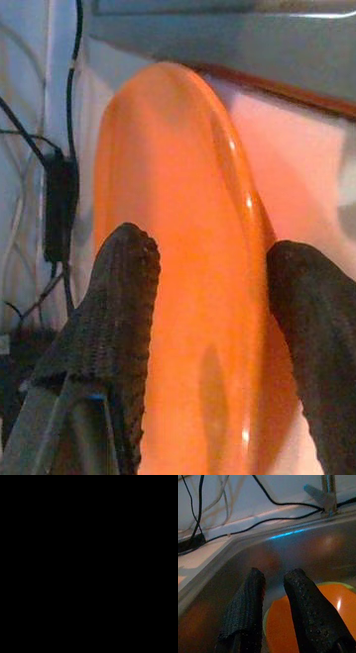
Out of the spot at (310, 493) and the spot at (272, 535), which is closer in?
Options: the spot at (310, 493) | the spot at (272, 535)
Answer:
the spot at (310, 493)
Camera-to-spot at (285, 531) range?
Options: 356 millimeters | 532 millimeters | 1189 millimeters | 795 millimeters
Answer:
356 millimeters
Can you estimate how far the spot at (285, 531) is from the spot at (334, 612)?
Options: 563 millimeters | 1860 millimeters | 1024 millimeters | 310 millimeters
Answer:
310 millimeters
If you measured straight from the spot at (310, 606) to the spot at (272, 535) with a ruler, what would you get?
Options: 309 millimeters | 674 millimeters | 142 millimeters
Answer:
309 millimeters
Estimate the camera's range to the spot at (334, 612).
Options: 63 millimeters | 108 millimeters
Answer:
63 millimeters
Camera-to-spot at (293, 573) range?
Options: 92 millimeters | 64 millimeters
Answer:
92 millimeters
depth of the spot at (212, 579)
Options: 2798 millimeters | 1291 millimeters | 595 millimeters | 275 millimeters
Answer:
275 millimeters
